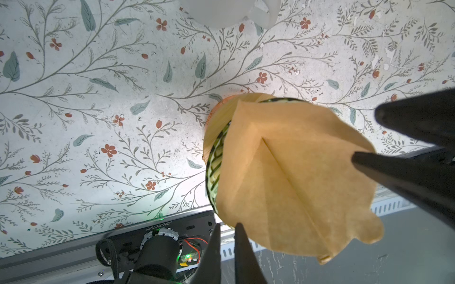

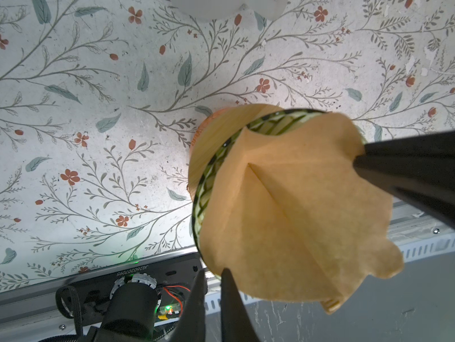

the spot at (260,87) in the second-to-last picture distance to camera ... 239 mm
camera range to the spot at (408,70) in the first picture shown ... 262 mm
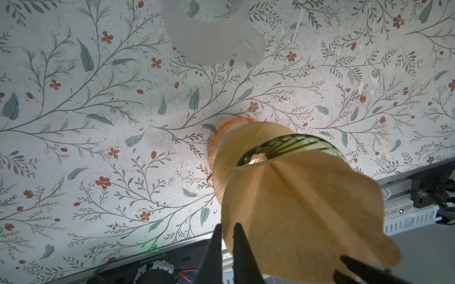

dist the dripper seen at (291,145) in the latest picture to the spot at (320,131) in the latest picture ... 205 mm
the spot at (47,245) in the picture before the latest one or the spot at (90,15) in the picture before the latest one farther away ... the spot at (47,245) in the picture before the latest one
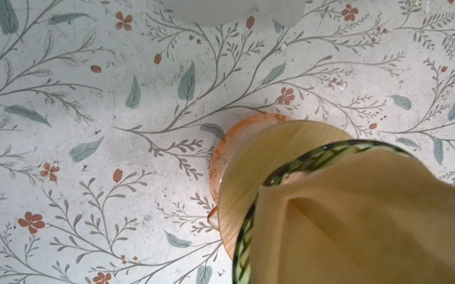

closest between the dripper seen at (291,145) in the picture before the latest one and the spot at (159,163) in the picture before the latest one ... the dripper seen at (291,145) in the picture before the latest one
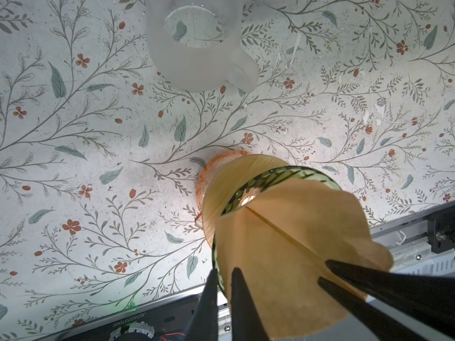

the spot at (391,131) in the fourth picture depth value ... 260 mm
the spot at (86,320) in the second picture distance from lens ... 270 mm
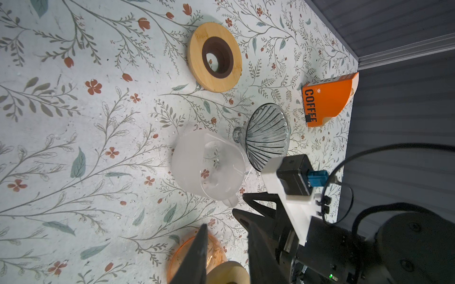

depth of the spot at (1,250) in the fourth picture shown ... 247 mm
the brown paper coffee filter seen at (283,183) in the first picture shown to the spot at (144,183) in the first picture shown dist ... 223 mm
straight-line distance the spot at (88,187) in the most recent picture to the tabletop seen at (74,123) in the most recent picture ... 76 mm
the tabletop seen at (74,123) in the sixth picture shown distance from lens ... 190 mm
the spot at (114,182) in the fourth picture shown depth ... 246 mm
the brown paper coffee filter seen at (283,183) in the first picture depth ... 129 mm
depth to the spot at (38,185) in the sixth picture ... 178 mm
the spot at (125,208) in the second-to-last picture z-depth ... 245 mm
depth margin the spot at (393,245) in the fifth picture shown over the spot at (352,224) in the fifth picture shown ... 218 mm
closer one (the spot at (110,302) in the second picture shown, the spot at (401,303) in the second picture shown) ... the spot at (110,302) in the second picture shown
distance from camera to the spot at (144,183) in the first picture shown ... 258 mm
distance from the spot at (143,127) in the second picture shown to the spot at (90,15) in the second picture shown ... 107 mm
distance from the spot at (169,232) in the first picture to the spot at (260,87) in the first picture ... 271 mm
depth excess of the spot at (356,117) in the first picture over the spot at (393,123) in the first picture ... 196 mm
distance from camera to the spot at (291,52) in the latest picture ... 410 mm
